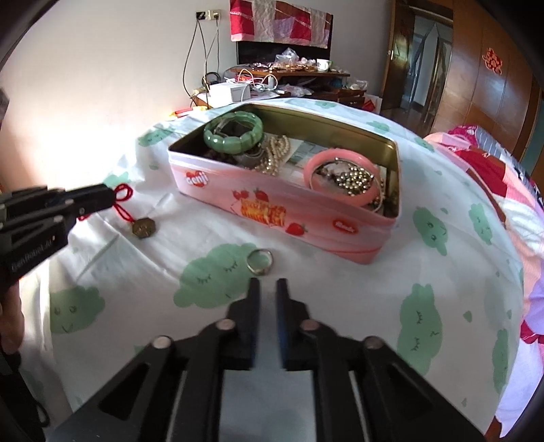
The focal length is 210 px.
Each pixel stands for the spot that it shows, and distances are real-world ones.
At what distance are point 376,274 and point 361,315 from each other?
35 mm

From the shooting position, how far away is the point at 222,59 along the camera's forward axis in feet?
3.480

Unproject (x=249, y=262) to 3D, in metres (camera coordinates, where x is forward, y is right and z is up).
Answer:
(0.146, -0.012, -0.022)

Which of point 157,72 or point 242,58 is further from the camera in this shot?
point 242,58

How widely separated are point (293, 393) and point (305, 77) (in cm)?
172.9

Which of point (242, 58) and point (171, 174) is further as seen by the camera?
point (242, 58)

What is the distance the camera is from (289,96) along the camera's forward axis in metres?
1.120

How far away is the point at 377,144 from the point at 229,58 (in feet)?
4.819

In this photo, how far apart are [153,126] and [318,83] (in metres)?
1.589

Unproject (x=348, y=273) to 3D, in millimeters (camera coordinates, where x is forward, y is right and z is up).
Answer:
(139, 59, -30)

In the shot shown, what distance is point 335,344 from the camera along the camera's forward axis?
2.59 inches

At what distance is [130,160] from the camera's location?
0.700ft

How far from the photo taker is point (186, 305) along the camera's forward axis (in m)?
0.123

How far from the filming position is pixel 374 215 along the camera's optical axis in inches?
4.40

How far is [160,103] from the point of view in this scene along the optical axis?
3.548 ft

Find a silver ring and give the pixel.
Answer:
(259, 260)

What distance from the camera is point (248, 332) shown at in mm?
77

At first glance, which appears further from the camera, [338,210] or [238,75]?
[238,75]
